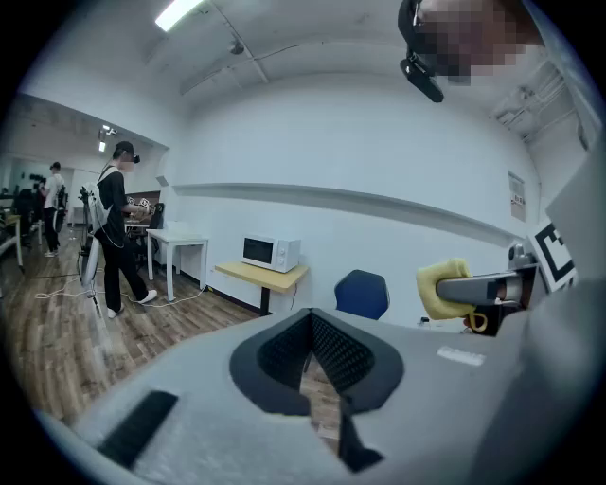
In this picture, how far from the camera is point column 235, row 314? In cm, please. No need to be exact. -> About 155cm
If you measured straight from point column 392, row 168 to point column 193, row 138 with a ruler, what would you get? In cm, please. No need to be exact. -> About 299cm
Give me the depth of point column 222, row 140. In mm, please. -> About 1583mm
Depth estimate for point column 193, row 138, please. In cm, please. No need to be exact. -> About 177cm
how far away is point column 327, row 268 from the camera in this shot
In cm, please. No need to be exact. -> About 139cm
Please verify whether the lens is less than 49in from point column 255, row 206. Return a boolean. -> False
